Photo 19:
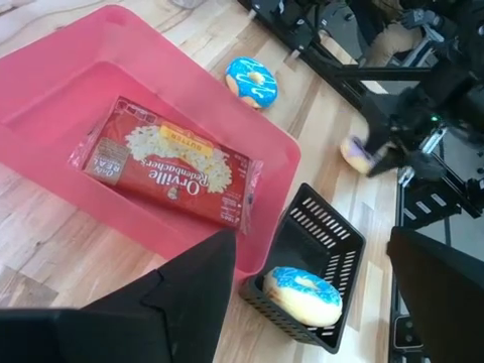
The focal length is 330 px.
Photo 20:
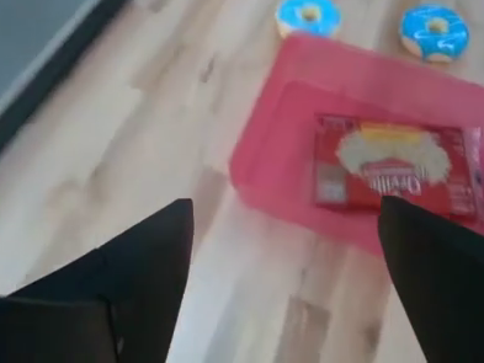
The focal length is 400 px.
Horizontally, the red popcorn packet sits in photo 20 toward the right.
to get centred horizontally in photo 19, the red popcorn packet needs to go right.
